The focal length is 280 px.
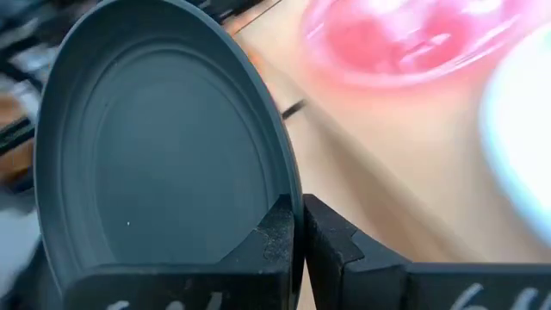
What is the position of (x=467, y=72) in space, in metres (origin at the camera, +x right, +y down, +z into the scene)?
(0.132, -0.057, 0.188)

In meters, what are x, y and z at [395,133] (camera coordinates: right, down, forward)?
(0.080, -0.015, 0.183)

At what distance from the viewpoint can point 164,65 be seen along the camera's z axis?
0.428 feet

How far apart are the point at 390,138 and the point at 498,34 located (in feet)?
0.366

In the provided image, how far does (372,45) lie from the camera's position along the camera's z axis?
0.228 metres

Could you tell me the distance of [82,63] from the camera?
145 millimetres

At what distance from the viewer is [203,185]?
4.93 inches

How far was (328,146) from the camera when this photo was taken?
1.203 feet

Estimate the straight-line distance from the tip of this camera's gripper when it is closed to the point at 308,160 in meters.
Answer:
0.260

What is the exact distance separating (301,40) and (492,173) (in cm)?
18.4

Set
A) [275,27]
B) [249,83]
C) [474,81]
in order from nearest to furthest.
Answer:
[249,83]
[474,81]
[275,27]

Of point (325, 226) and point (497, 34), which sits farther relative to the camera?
point (497, 34)

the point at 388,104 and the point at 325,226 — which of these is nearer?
the point at 325,226

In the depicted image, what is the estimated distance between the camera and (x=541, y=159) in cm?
14.5

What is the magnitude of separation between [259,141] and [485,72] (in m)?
0.170

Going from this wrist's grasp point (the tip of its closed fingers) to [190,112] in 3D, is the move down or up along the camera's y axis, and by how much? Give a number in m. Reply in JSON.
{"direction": "up", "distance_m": 0.038}

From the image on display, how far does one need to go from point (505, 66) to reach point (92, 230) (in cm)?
27.1

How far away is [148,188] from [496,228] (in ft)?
0.571

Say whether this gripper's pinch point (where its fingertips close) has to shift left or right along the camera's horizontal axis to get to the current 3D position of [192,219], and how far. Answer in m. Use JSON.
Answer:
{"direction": "left", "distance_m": 0.048}

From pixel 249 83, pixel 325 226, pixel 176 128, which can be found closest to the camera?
pixel 325 226

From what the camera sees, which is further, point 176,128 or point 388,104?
point 388,104

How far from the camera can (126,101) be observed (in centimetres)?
14.6

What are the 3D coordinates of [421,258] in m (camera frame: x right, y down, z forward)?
(0.144, 0.100, 0.270)

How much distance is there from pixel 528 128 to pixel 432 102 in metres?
0.052

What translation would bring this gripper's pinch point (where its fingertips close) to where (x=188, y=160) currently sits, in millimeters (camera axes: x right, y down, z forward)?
(-50, -17, 20)

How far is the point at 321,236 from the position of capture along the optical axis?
76 mm

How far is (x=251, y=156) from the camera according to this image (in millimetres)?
115
